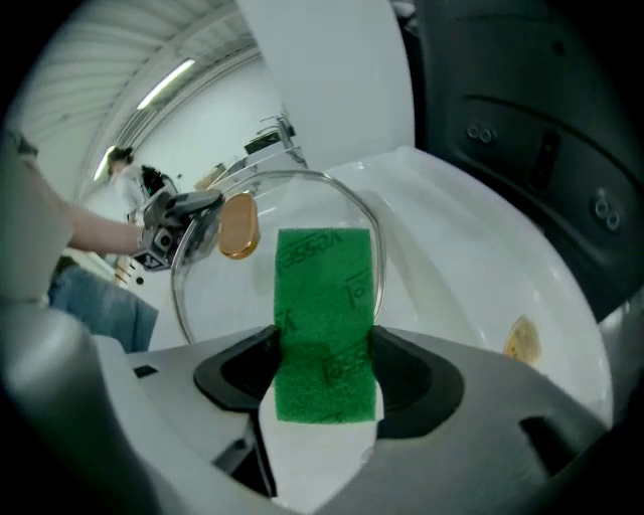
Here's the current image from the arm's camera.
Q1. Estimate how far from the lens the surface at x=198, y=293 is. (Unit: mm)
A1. 193 millimeters

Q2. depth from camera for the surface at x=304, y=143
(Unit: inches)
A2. 9.5 inches

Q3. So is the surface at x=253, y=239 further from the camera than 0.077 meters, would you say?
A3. Yes

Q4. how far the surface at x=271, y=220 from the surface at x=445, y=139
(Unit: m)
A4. 0.384 meters

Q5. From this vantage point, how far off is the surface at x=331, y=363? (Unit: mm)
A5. 94 millimeters

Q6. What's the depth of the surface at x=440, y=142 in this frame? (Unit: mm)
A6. 229 millimeters

